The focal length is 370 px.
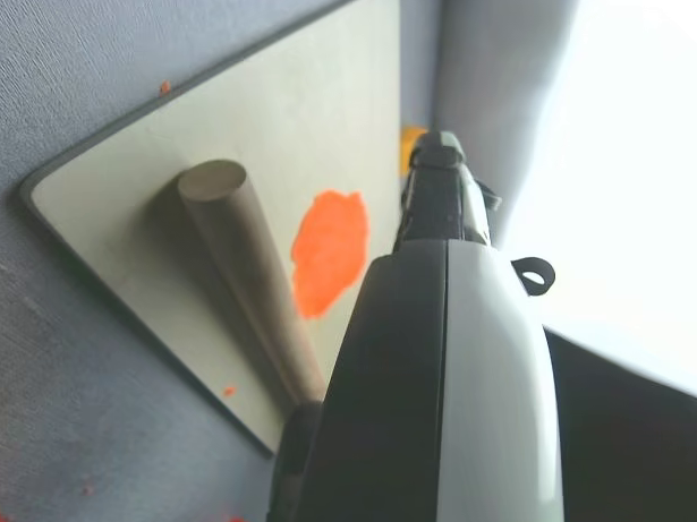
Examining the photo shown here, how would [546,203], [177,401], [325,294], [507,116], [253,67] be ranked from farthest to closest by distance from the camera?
[546,203] → [507,116] → [325,294] → [177,401] → [253,67]

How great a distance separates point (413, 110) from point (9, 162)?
282mm

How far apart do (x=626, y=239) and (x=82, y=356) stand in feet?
1.493

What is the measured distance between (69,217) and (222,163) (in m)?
0.052

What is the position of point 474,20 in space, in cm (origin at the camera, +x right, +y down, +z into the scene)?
(10.2, -19.6, 29.3)

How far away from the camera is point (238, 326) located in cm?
20.7

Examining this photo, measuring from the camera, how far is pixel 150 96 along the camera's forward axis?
133 mm

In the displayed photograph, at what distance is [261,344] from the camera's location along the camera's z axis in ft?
0.768

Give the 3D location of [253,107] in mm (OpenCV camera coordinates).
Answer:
(-41, -67, 164)

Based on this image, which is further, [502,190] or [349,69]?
[502,190]

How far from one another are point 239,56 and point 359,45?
0.283 feet

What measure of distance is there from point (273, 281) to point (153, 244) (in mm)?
52

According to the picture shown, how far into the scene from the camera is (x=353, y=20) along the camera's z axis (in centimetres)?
20.1

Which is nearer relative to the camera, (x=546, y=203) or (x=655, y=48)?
(x=655, y=48)

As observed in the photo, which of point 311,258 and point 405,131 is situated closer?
point 311,258

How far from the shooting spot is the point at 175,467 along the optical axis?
213mm

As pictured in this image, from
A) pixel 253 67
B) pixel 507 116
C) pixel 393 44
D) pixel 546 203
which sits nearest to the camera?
pixel 253 67

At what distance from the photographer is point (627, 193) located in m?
0.329

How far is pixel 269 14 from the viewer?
0.529 ft

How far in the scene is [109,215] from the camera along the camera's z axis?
12.8 centimetres

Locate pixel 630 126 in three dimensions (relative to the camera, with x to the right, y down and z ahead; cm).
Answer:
(23.9, -11.5, 28.9)

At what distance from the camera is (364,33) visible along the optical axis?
0.699 feet

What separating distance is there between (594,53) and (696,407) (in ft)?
1.605
